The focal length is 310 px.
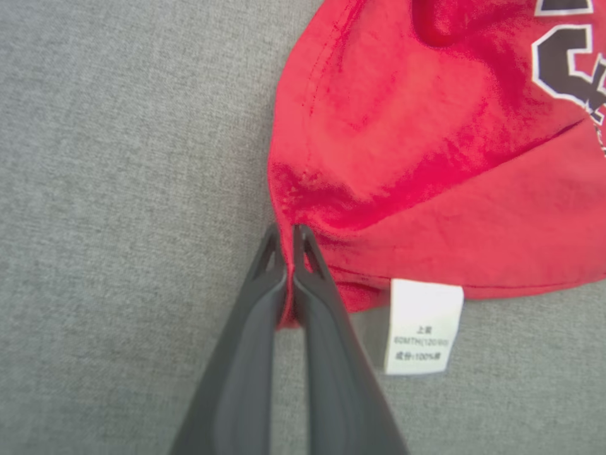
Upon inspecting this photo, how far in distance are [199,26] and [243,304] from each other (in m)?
0.13

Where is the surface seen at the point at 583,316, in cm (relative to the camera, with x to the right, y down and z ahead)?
(14.7, 4.7, 16.6)

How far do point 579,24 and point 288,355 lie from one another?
22.2 centimetres

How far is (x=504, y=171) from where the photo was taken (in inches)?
5.86

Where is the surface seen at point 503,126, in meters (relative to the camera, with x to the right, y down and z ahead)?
(0.111, -0.057, 0.174)

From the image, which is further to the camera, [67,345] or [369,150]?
[369,150]

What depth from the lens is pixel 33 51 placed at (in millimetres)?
100

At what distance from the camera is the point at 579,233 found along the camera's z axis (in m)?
0.16

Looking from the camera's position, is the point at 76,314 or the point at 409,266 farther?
the point at 409,266

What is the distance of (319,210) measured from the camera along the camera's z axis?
0.12 metres

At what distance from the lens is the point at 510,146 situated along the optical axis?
0.560 ft

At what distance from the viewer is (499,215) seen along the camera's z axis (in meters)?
0.15

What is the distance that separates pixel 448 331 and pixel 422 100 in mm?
115

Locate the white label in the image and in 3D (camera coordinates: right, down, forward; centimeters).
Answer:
(421, 325), at (4.2, 3.4, 11.2)

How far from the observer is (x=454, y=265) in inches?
5.20

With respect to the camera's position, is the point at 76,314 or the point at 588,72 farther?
the point at 588,72

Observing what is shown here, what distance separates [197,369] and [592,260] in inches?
7.75

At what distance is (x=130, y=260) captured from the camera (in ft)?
0.32
